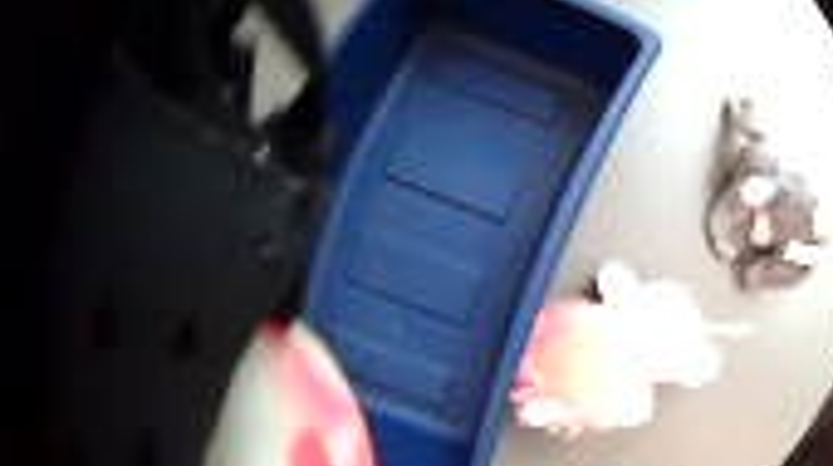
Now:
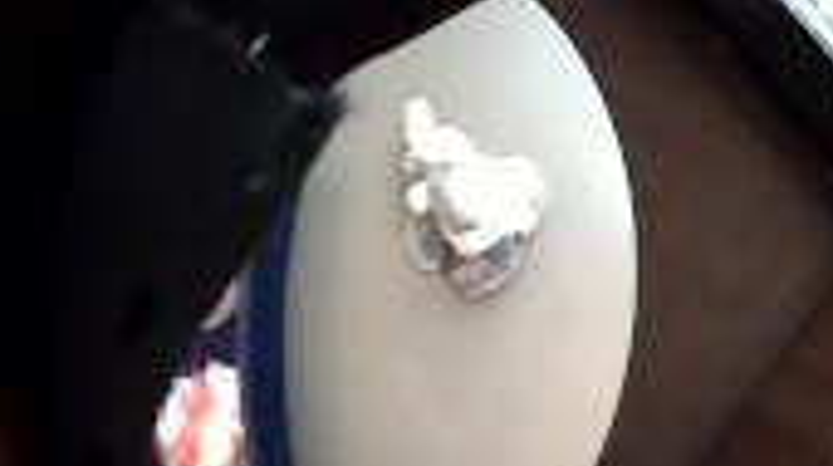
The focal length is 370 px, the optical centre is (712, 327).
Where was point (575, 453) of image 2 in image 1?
[771, 449]
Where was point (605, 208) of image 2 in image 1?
out of view
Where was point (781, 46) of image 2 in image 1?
out of view
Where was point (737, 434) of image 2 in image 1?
[809, 460]
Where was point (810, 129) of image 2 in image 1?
out of view
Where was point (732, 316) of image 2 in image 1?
out of view
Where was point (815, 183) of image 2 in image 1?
out of view
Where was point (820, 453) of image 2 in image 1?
out of view
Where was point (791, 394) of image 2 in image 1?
out of view
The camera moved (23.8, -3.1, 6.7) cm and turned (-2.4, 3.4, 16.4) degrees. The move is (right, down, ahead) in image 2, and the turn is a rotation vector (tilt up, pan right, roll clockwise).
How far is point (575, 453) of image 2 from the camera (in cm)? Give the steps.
Same point in image 1: (771, 449)
Lens distortion: too large to triangulate
Depth by eye ~ 38.9 cm
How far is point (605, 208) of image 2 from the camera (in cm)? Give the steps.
Same point in image 1: out of view, so can't triangulate
Depth by eye ~ 39.5 cm
